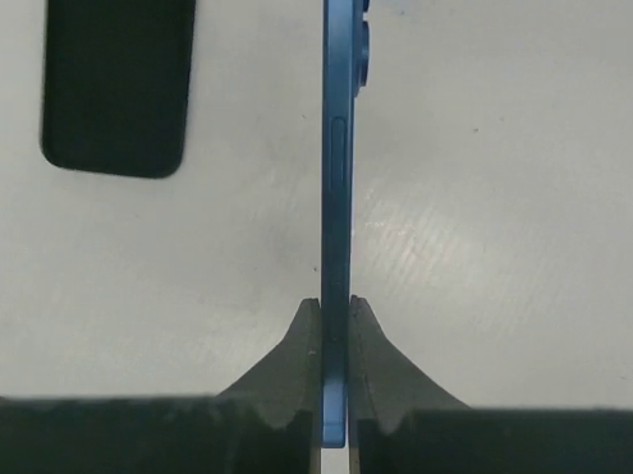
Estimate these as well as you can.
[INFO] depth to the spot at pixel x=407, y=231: 28.9 centimetres.
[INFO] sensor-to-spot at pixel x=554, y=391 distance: 29.9 centimetres.
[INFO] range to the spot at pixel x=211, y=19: 27.7 centimetres.
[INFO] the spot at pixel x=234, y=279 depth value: 29.2 centimetres.
